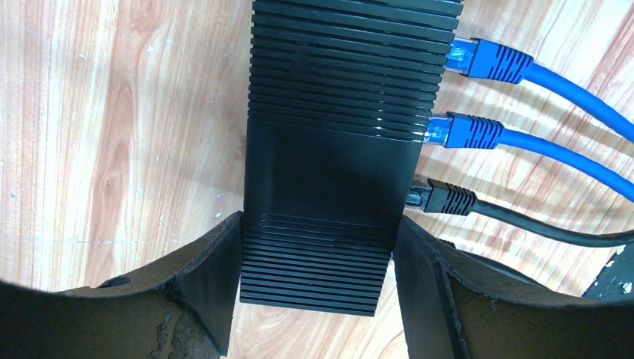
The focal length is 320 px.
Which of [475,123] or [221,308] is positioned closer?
[221,308]

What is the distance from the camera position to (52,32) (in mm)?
137

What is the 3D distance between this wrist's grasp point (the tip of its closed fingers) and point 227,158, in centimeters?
5.4

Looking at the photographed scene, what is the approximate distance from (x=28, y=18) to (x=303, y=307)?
17.2 cm

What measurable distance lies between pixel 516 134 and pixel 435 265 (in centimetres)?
8.0

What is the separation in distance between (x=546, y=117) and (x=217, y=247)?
0.156 meters

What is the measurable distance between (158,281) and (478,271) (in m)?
0.079

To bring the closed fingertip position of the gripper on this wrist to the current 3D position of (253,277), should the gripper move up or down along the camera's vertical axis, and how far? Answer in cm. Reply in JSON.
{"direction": "down", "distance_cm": 2.4}

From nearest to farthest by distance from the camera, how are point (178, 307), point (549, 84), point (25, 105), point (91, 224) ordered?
point (178, 307), point (549, 84), point (25, 105), point (91, 224)

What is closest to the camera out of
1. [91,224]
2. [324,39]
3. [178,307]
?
[178,307]

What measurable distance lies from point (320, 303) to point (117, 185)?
0.116 meters

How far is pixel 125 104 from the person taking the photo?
0.484 feet

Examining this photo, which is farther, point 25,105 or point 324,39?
point 25,105

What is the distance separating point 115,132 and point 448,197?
0.513ft

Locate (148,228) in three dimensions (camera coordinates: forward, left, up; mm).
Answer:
(169, 92, -24)

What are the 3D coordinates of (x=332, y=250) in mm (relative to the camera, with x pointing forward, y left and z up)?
(137, -4, -29)

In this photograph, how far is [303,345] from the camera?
19.7 centimetres

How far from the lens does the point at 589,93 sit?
132mm

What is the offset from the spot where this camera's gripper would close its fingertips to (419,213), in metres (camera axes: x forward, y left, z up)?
(0.018, -0.051, 0.001)

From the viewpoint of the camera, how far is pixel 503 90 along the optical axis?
147 mm

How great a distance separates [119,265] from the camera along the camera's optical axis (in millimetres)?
177

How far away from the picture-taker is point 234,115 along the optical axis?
150 millimetres

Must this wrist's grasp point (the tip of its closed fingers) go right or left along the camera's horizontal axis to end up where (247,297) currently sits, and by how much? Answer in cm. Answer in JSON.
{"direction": "left", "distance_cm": 3.3}

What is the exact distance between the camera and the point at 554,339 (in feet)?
0.164

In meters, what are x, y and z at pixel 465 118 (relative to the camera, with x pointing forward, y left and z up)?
(0.128, -0.057, 0.025)

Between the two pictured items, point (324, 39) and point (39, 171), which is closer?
point (324, 39)

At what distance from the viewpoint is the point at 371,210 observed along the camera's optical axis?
0.129m
